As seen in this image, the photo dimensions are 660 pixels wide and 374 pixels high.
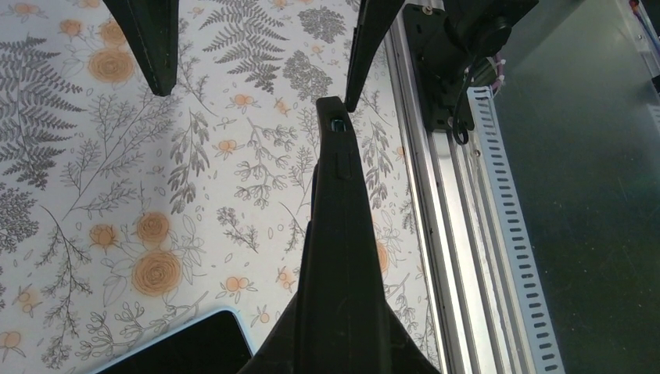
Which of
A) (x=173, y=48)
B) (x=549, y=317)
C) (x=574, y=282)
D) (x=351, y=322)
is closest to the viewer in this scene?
(x=351, y=322)

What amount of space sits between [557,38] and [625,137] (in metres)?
0.20

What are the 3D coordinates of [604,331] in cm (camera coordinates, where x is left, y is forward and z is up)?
(-33.2, 40.4, -17.4)

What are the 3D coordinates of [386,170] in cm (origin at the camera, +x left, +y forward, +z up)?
(-6.6, 39.5, 2.0)

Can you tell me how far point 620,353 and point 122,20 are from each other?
1.887ft

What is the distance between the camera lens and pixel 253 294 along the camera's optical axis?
312 mm

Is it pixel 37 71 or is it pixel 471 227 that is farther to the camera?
pixel 471 227

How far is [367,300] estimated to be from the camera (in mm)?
64

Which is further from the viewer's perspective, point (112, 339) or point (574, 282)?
point (574, 282)

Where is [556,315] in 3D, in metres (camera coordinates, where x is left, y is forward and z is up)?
(-0.266, 0.392, -0.151)

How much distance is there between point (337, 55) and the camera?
0.43 meters

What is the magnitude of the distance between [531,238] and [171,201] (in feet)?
1.36

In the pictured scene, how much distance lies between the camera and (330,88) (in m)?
0.41

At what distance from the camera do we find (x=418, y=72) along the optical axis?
44.2 centimetres

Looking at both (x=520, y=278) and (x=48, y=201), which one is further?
(x=520, y=278)

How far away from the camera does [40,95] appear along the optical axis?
1.022 feet

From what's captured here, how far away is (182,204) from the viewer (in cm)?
31.8

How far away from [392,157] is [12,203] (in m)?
0.36

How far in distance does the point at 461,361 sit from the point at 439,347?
0.03 metres

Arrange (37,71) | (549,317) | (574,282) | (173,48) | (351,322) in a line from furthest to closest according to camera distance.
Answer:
(574,282) → (549,317) → (37,71) → (173,48) → (351,322)

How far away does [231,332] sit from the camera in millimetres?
286

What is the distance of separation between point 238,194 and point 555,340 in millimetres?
390

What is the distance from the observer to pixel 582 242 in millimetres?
439
